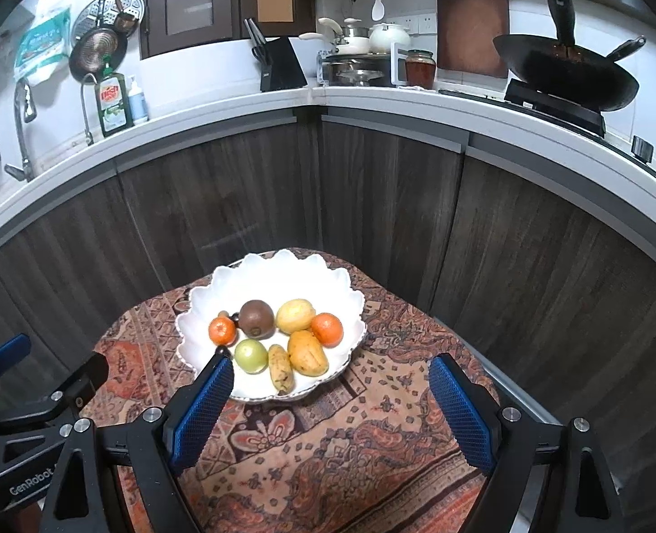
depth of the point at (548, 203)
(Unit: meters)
0.248

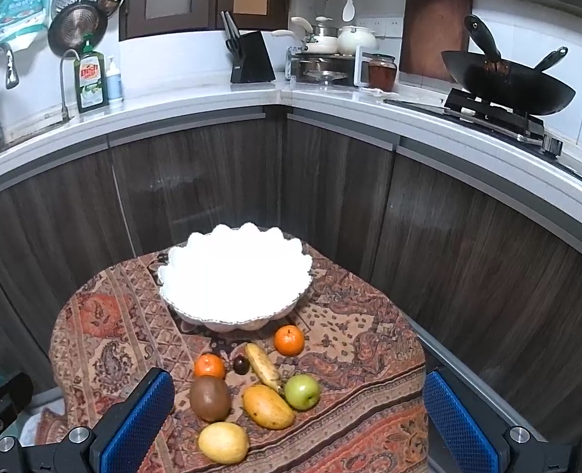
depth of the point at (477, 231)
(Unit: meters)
0.413

